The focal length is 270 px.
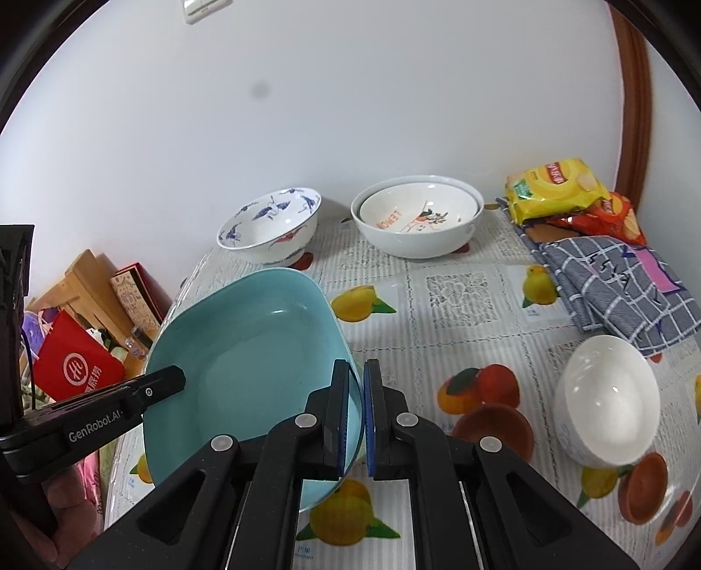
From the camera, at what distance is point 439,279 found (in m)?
0.330

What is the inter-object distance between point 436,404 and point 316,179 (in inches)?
16.21

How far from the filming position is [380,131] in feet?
1.270

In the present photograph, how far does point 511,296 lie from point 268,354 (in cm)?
28.4

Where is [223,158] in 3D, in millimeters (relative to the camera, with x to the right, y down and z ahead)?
(-250, -266, 414)

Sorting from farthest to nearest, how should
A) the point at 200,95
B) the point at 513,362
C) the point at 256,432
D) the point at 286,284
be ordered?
the point at 200,95, the point at 513,362, the point at 286,284, the point at 256,432

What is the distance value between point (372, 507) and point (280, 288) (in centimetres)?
18.9

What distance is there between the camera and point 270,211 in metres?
0.466

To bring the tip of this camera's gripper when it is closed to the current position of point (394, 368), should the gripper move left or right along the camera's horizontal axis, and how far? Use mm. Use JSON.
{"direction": "right", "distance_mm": 37}

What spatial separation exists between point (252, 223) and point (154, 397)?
39.4 centimetres

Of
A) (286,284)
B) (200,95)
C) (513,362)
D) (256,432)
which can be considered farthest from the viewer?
(200,95)

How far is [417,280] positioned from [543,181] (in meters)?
0.278

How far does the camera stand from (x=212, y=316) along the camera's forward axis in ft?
0.549

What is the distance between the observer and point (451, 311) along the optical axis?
299 mm

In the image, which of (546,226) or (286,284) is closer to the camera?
(286,284)

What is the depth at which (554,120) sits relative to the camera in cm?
31.7

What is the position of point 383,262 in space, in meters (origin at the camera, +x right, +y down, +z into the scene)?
(0.039, -0.052, 0.382)

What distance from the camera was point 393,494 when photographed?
0.587 ft

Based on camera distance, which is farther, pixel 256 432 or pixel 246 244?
pixel 246 244

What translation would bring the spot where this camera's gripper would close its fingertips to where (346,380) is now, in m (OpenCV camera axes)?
(-0.005, -0.007, -0.032)

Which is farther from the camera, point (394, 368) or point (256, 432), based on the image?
point (394, 368)

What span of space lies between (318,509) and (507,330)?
26.1 cm

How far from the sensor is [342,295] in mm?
342

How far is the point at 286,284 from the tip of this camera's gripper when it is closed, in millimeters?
72

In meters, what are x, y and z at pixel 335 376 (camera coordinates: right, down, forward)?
(-0.007, 0.029, 0.097)

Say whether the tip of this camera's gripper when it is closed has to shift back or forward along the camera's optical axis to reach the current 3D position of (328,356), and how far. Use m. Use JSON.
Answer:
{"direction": "forward", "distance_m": 0.019}

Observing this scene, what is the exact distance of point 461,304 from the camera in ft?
0.992
